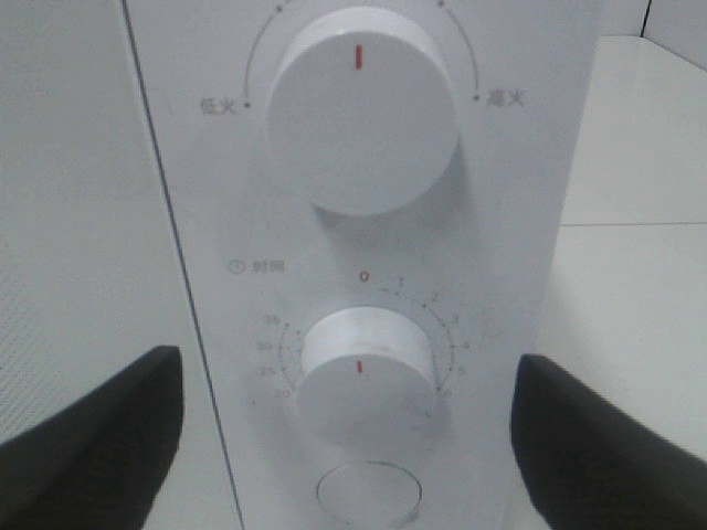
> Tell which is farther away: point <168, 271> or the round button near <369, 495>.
round button near <369, 495>
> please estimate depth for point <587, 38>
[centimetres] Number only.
11.0
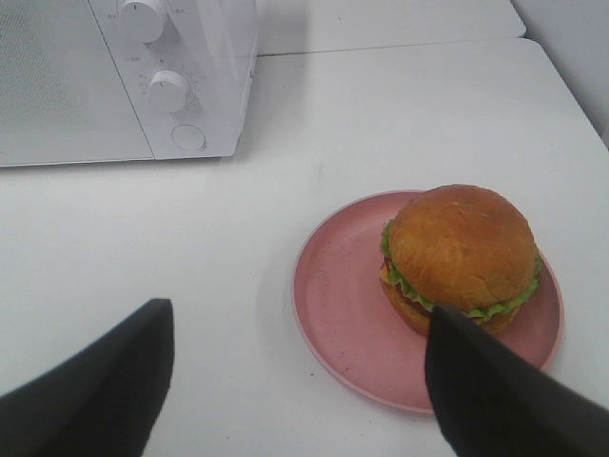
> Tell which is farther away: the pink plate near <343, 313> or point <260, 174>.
point <260, 174>
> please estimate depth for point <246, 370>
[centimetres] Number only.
37.9
